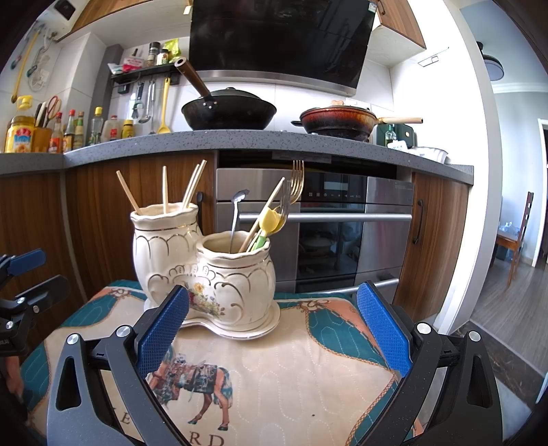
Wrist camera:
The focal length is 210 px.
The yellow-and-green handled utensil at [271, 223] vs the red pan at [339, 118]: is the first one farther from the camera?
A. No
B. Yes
A
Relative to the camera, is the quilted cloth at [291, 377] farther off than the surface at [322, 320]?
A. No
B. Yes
A
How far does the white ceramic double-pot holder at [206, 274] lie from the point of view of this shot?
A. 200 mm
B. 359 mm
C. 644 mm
A
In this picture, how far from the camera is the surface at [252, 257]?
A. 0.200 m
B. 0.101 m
A
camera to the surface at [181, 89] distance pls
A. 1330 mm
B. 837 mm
B
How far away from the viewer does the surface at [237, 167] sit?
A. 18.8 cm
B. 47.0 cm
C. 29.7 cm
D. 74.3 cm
B
